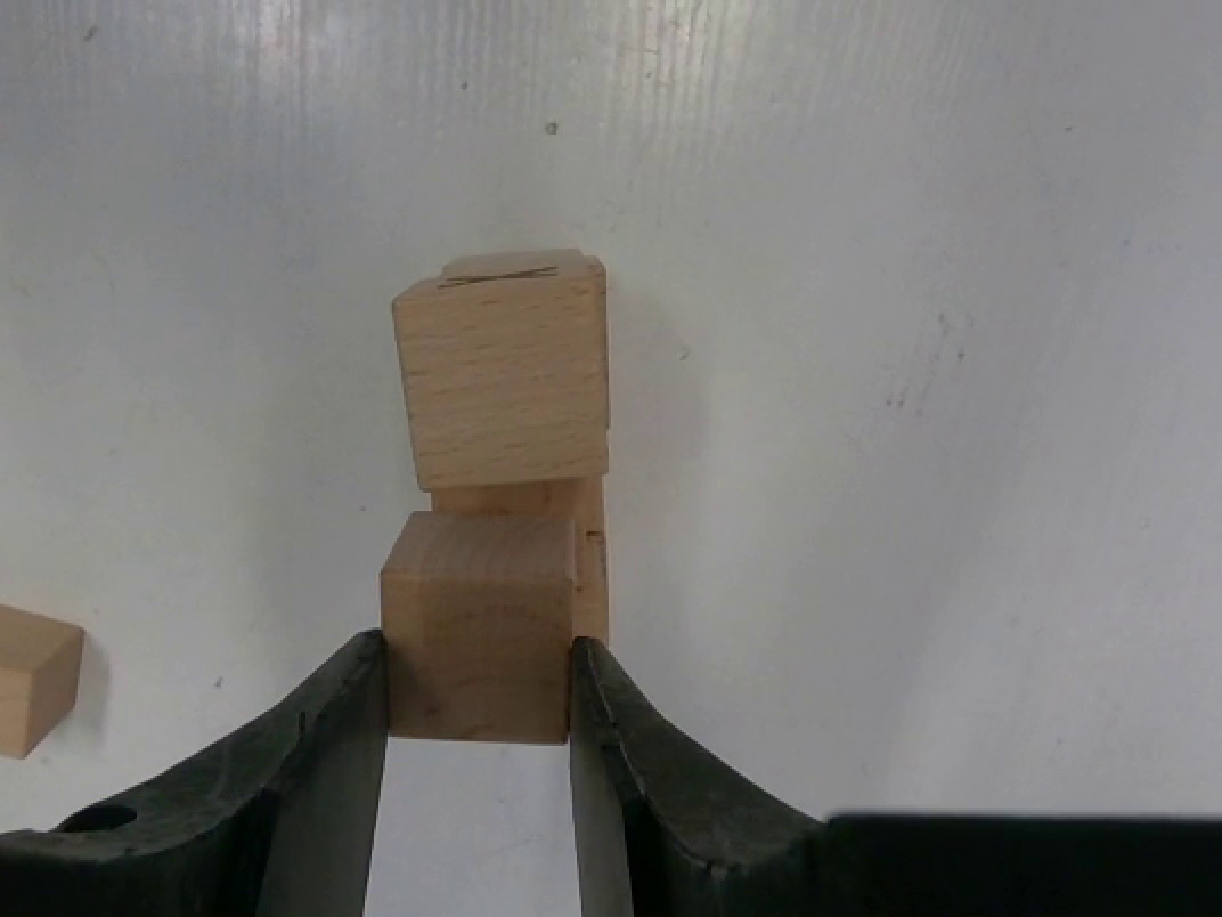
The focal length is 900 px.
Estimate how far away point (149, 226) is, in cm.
22.7
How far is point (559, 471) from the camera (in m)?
0.138
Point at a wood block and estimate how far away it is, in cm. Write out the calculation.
Position in the image: (475, 587)
Endpoints: (474, 739), (479, 515)
Apparent span = sqrt((479 - 474)^2 + (739 - 515)^2) = 224 px
Actual span: about 3.8 cm
Distance = focal length * actual span / apparent span = 900 * 3.8 / 224 = 15.3 cm
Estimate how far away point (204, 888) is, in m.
0.063
